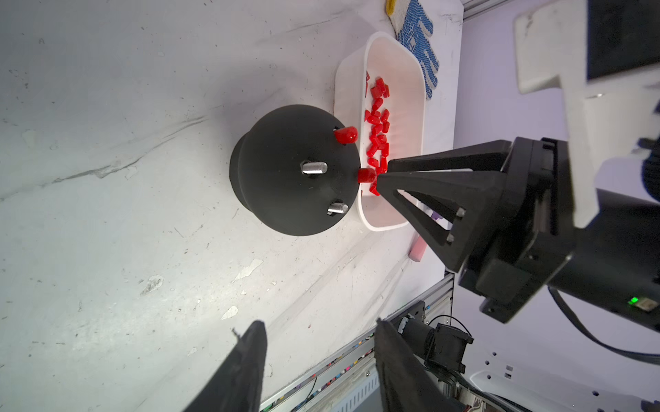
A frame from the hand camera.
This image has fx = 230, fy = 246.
Prompt: For the bare protruding screw at pixel 312,168, what's the left/right correction for the gripper? [millimetres] Use a full sentence.
Response: Measured left/right from the fingertips, the bare protruding screw at pixel 312,168 sits 9 millimetres to the left.

Prompt: how far is the bare protruding screw at pixel 312,168 in front of gripper along the direction its pointing
[millimetres] Use a full sentence.
Response: The forward offset of the bare protruding screw at pixel 312,168 from the gripper's fingertips along the gripper's axis is 102 millimetres.

